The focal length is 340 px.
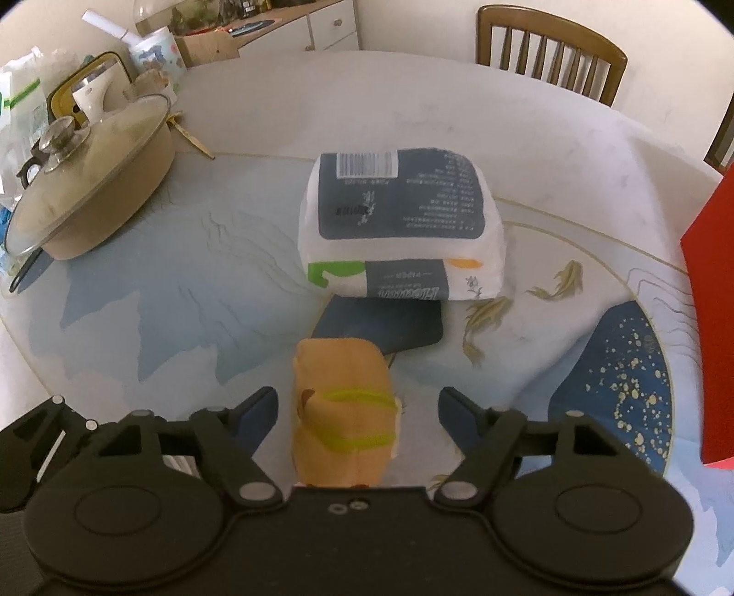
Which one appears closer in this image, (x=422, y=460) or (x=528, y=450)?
(x=528, y=450)

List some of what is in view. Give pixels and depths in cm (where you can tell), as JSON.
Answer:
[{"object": "lidded beige pot", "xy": [92, 184], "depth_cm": 22.1}, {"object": "round blue-patterned table", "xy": [193, 284], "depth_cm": 22.9}, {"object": "wrapped tissue pack", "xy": [399, 229], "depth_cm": 18.0}, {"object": "lime band", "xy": [353, 443]}]

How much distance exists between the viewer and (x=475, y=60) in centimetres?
80.8

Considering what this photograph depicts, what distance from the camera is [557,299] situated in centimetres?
19.4

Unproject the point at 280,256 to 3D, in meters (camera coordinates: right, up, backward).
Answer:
(-0.054, 0.040, -0.231)

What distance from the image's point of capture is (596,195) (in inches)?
9.27

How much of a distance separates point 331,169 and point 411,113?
204 mm

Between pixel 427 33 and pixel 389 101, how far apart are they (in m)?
0.825

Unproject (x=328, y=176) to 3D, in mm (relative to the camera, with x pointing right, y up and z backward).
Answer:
(-16, 72, -168)

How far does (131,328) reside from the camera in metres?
0.217

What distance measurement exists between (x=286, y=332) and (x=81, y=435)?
13.6cm

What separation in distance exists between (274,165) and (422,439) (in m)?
0.259

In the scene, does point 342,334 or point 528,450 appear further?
point 342,334

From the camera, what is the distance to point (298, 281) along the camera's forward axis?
0.219 meters

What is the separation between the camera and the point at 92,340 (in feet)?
0.710

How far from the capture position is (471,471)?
0.063 metres

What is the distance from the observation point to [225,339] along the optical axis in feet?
0.669

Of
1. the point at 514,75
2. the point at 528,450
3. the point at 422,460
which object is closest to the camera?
the point at 528,450
